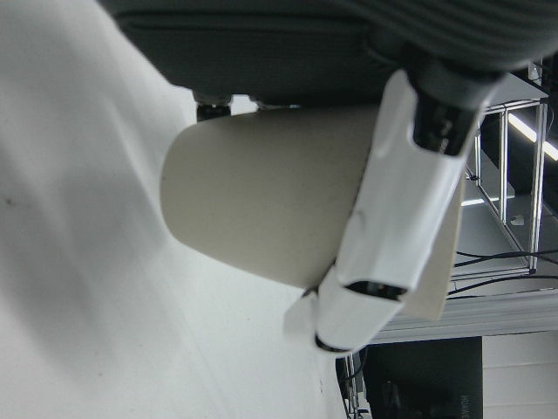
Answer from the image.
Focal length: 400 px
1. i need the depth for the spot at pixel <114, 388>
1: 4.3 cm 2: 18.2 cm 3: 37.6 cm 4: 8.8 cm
2
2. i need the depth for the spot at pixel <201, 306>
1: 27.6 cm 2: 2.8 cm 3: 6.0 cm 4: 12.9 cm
1
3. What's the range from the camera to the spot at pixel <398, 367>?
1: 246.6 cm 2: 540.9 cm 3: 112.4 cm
3
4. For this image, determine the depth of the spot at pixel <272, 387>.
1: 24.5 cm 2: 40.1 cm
2
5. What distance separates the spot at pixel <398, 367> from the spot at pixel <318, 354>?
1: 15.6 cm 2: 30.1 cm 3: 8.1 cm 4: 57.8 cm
4
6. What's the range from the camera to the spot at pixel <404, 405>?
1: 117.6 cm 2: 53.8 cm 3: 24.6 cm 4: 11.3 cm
1
